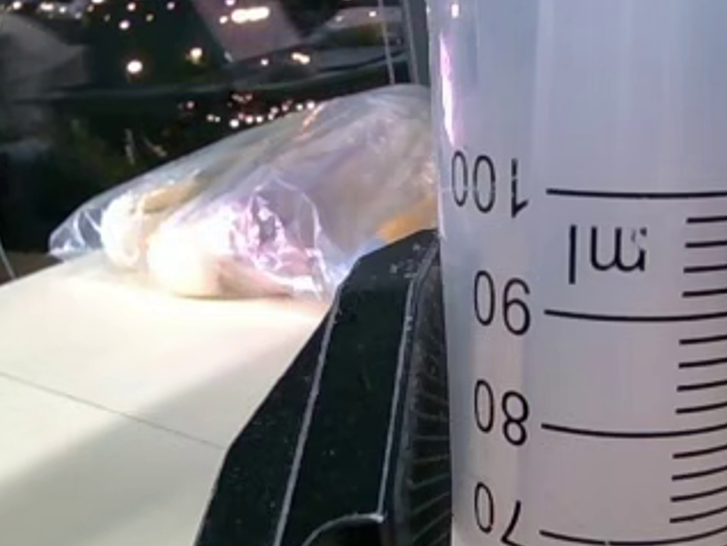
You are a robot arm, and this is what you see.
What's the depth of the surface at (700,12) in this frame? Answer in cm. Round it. 7 cm
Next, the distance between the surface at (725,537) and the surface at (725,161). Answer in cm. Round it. 3 cm
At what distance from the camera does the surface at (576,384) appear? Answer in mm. 74 mm
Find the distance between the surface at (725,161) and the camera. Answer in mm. 68 mm
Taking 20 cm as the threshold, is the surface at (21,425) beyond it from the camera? yes
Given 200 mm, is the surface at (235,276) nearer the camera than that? no
